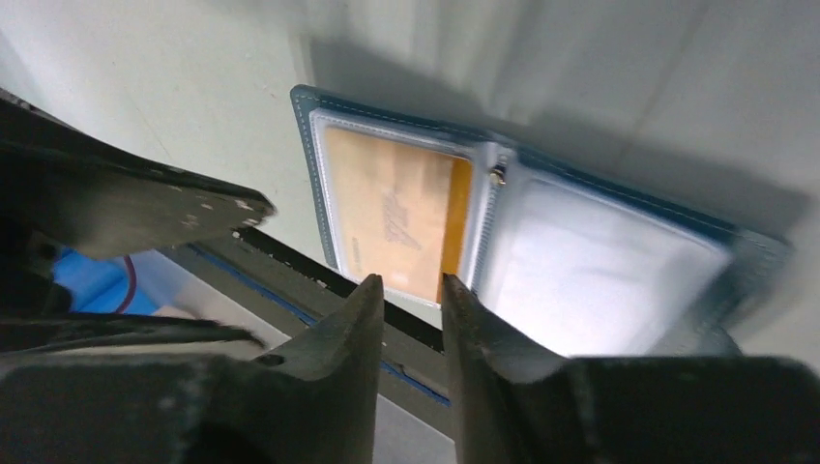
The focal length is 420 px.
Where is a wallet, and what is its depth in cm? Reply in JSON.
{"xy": [616, 273], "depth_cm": 14.0}
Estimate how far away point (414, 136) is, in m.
0.144
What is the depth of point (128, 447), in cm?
3.0
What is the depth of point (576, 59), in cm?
10.5
